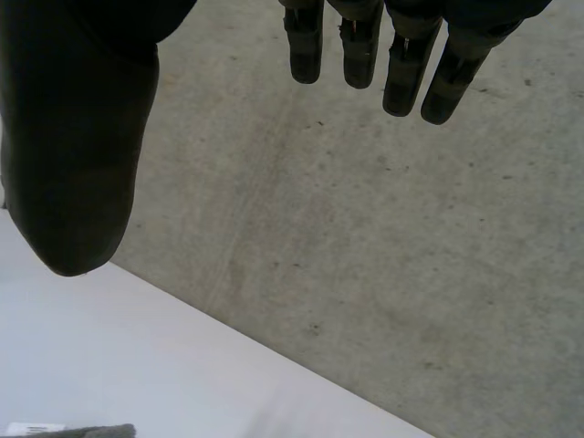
**Question:** How far does the point at (255, 389) lie from the point of view of this shot, in cm? Just the number.
**Answer:** 56

**Question:** How much distance lies between the point at (334, 355) and the point at (455, 359), point to point, in cm? Just the number.
**Answer:** 20

**Question:** Distance of the point at (189, 357) relative to the point at (226, 270), in cm? Just the number.
**Answer:** 18

**Question:** Given the point at (455, 359) and the point at (226, 270), return the one closer to the camera.
**Answer:** point at (455, 359)

**Question:** ok so the point at (190, 41) and the point at (189, 357), which one is further away from the camera in this shot
**Answer:** point at (190, 41)

**Question:** Please estimate how far the point at (190, 41) lies from the point at (231, 155). In cm, please. Just the number.
**Answer:** 25

**Question:** Depth of the point at (334, 355) from the viewer, in cm? Just the number.
**Answer:** 65

**Question:** Estimate the distance between the camera and the point at (231, 155). In cm, please. Just the number.
**Answer:** 70

